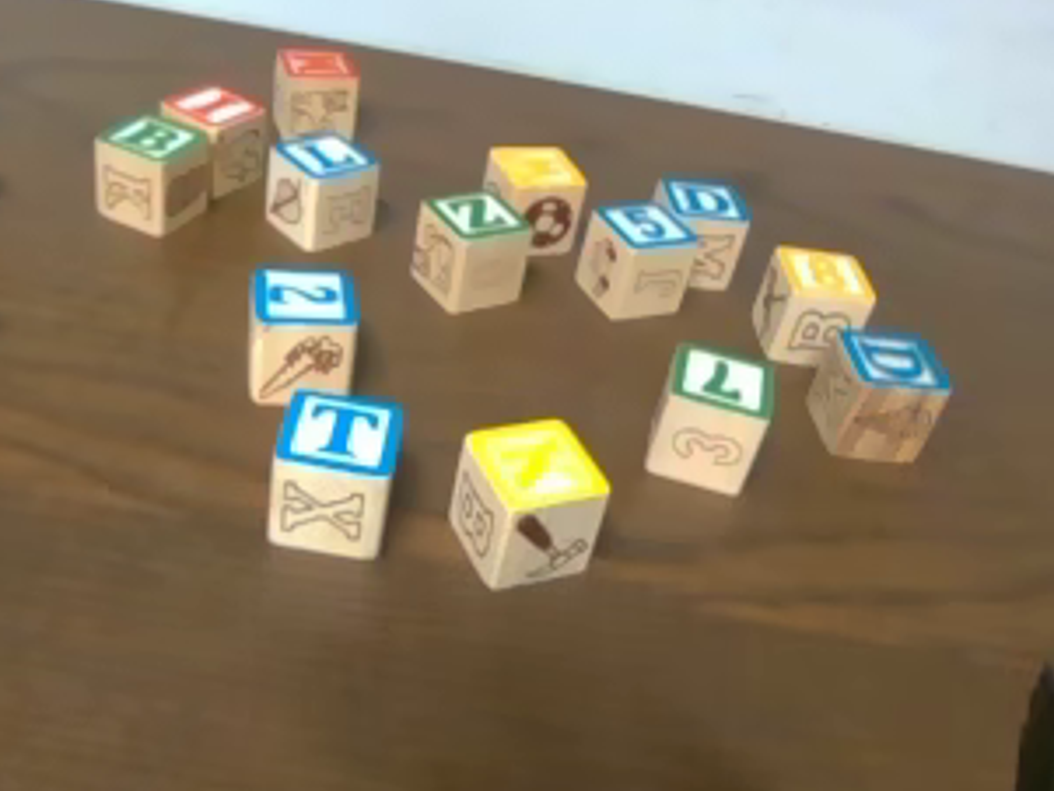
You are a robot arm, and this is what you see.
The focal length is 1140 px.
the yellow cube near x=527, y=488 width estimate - 4.0 centimeters
